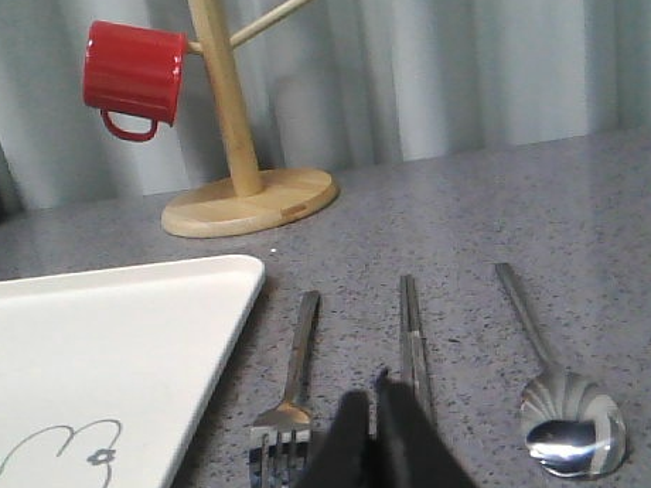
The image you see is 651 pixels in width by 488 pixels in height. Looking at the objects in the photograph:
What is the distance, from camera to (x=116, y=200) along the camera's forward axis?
69.4cm

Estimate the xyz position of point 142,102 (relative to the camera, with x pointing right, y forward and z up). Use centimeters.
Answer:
(-13.6, 52.9, 10.5)

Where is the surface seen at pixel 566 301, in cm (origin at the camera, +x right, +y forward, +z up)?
(12.4, 35.2, -3.0)

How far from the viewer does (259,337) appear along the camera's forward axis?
1.230 feet

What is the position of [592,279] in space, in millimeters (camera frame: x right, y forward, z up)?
(144, 370, -19)

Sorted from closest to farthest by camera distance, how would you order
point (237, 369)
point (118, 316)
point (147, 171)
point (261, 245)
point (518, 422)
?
point (518, 422)
point (237, 369)
point (118, 316)
point (261, 245)
point (147, 171)

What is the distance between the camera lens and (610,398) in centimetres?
25.8

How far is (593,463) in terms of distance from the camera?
0.781 ft

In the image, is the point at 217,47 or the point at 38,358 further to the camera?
the point at 217,47

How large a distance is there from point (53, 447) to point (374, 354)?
14.8 cm

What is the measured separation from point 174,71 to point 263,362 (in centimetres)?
26.3

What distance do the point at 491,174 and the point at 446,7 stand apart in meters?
0.157

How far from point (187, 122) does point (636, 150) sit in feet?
1.336

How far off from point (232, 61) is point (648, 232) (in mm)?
333

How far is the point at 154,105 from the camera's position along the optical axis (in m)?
0.529

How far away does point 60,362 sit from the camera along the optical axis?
385 mm

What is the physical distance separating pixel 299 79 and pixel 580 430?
469 mm

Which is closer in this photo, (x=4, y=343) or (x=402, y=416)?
(x=402, y=416)

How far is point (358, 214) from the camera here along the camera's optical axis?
538mm

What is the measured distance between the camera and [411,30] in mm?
611

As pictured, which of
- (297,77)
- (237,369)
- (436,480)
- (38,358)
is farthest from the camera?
(297,77)

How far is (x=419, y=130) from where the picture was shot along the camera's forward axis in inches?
25.44

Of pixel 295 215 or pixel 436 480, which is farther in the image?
pixel 295 215
